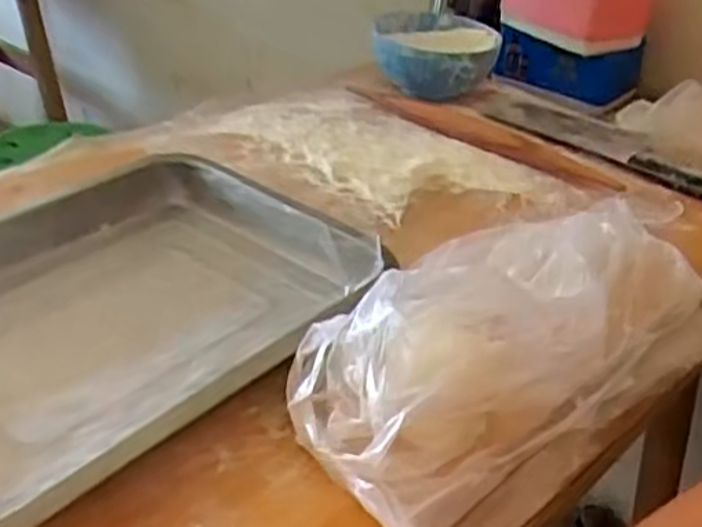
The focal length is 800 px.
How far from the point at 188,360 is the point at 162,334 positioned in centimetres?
3.7

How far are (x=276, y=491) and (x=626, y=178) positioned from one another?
0.486 m

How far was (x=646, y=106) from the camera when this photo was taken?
823mm

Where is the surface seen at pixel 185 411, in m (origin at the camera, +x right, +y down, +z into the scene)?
(-0.087, 0.079, 0.428)

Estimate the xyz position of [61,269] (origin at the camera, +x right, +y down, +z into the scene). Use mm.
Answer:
(-206, 5, 591)

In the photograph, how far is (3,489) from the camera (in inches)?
16.93

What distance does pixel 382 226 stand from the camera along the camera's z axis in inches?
27.37

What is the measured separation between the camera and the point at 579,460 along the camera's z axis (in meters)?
0.490

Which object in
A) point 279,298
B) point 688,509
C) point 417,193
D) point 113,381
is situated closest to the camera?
point 688,509

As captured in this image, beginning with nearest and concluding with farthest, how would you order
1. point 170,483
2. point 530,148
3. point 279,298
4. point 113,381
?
point 170,483, point 113,381, point 279,298, point 530,148

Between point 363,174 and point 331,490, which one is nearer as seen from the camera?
point 331,490

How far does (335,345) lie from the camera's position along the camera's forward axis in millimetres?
475

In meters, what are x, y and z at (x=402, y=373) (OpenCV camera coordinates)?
(0.028, 0.060, 0.435)

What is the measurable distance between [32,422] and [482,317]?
0.271 metres

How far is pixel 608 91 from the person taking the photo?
36.01 inches

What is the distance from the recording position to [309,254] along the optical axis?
61.0 cm

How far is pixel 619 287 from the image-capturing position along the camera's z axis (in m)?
0.573

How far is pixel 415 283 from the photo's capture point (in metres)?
0.479

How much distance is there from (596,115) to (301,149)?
35.3 cm

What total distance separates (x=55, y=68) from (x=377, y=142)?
135.7 cm

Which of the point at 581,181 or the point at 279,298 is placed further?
the point at 581,181

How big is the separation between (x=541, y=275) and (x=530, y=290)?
0.083ft

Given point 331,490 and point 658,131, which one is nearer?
point 331,490
